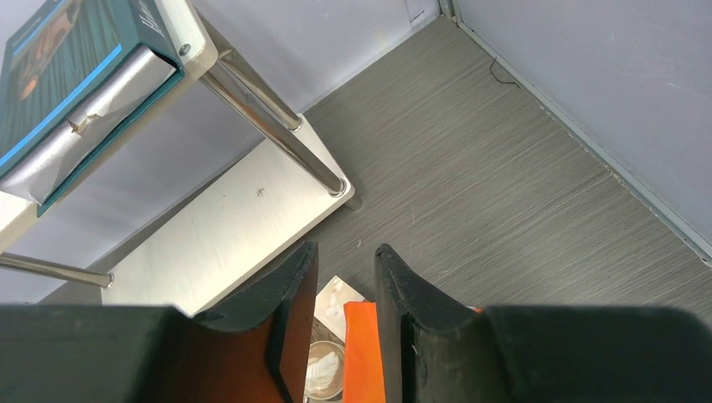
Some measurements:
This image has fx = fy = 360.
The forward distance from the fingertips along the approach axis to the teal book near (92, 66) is 0.165 metres.
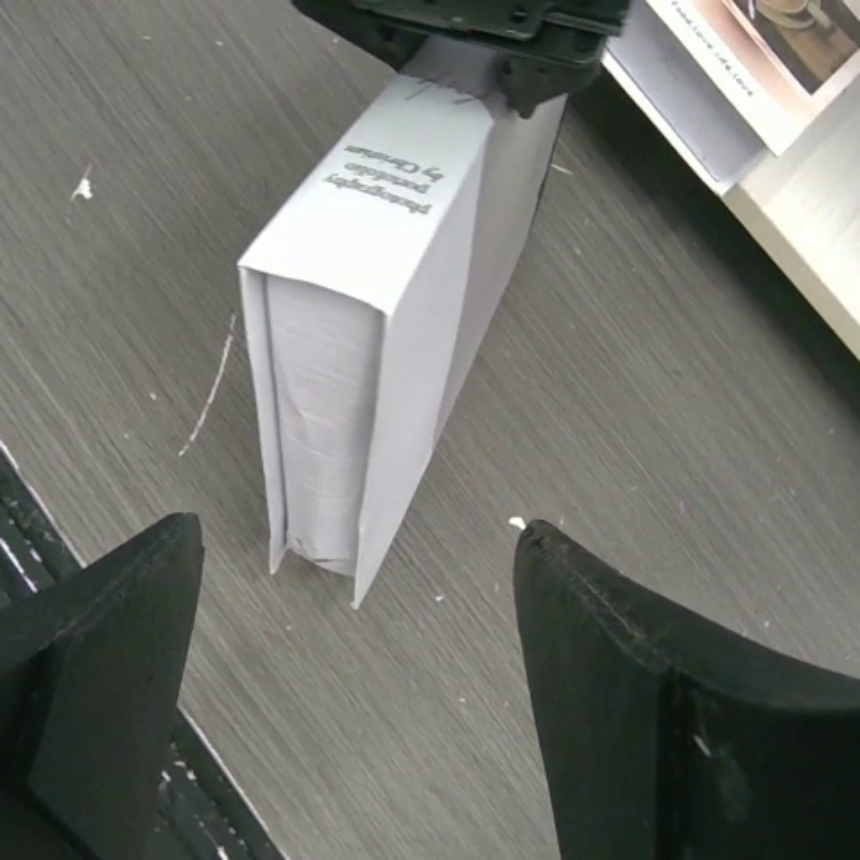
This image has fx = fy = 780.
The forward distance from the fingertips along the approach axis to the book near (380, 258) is 0.070 metres.
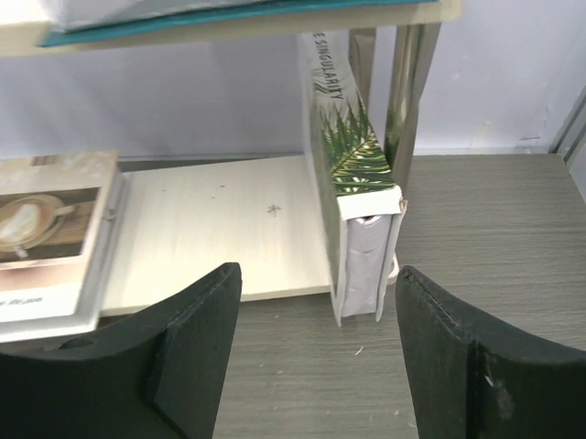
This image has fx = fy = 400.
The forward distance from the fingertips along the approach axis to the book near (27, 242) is 0.163 metres.
